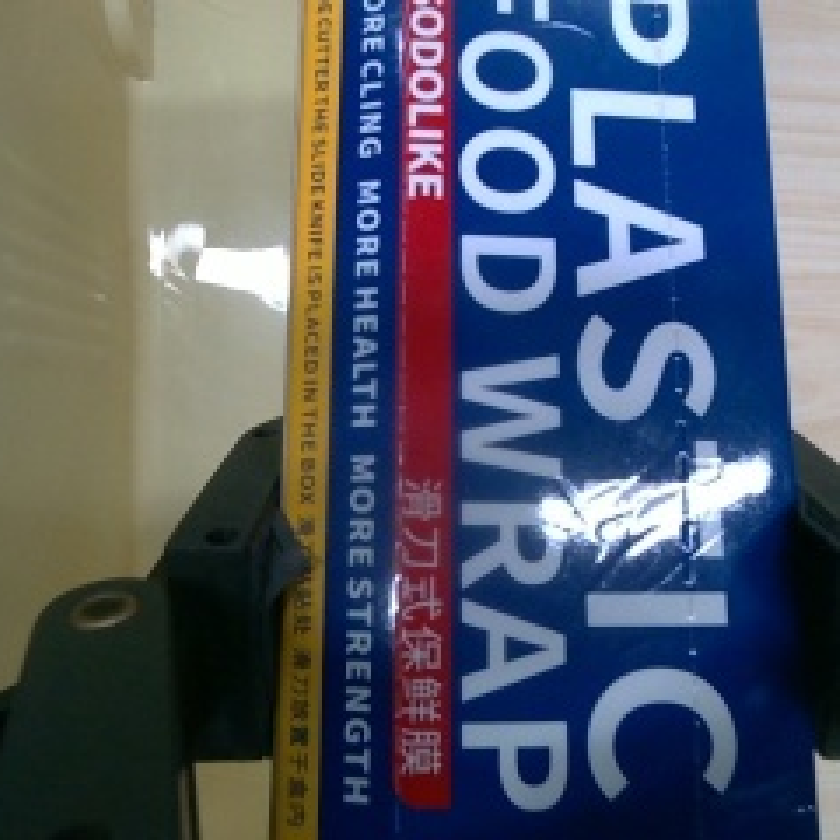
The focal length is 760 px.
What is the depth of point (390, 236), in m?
0.09
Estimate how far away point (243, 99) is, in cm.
30.0
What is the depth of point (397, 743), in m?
0.08
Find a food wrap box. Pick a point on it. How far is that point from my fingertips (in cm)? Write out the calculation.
Where the fingertips would meet: at (502, 470), depth ≈ 11.4 cm
Food wrap box: at (544, 673), depth ≈ 7.8 cm
Forward = object depth − fingertip depth = 7.8 − 11.4 = -3.6 cm
Right of the fingertips ≈ 0.1 cm
Down from the fingertips ≈ 1.8 cm
Straight-line distance = √(forward² + right² + down²) = √((-3.6)² + 0.1² + 1.8²) = 4.0 cm
